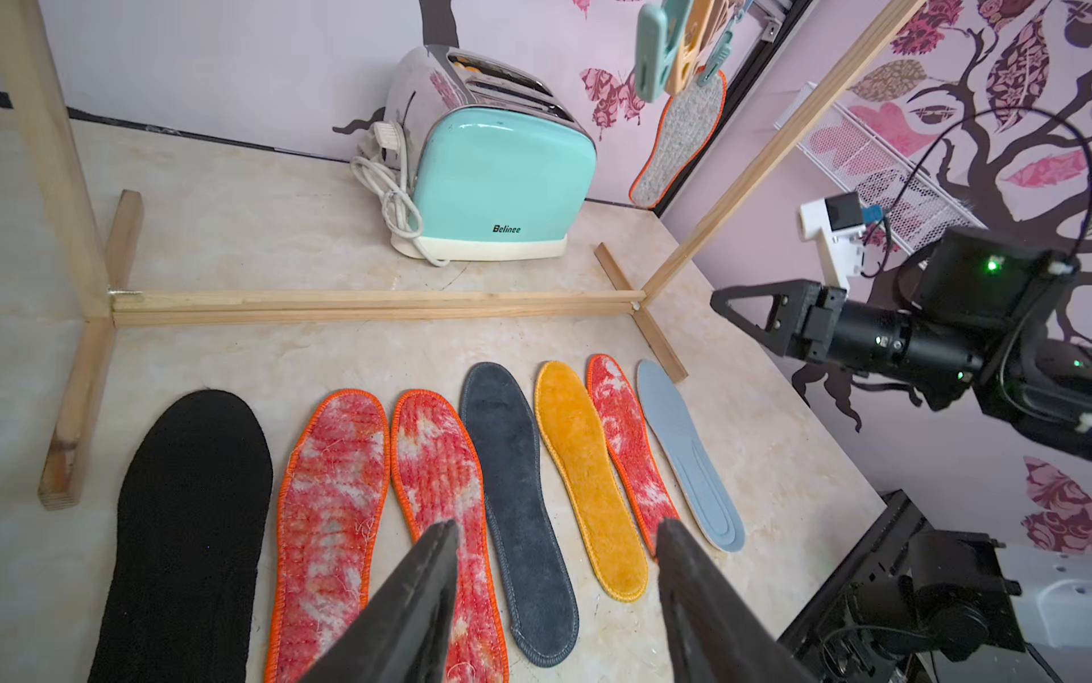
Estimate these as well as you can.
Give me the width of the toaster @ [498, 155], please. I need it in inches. 9.6
